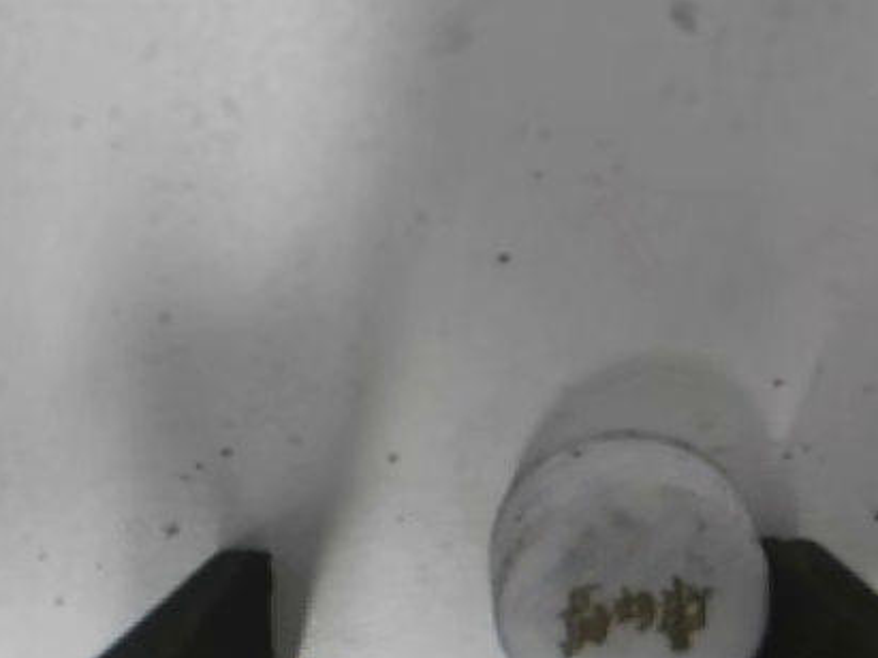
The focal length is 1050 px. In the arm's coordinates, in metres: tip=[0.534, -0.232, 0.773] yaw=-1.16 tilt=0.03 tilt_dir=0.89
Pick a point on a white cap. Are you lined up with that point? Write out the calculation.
White cap: at (629, 582)
Going straight down, the gripper lands at: (516, 622)
Error right in the picture ≈ 0.011 m
Error up in the picture ≈ 0.014 m
Picture right, in the arm's axes = (cos(yaw), sin(yaw)) = (cos(-1.16), sin(-1.16)) = (0.399, -0.917)
Picture up, in the arm's axes = (-sin(yaw), cos(yaw)) = (0.917, 0.399)
Move = error right × picture right + error up × picture up = 0.011 × (0.399, -0.917) + 0.014 × (0.917, 0.399) = (0.017, -0.005) m
New position = tip + move = (0.534, -0.232) + (0.017, -0.005) = (0.551, -0.237) m
Length of the move = √(0.017² + (-0.005)²) = 0.018 m
Lined up (within 0.02 m)? 0.018 < 0.02, so yes
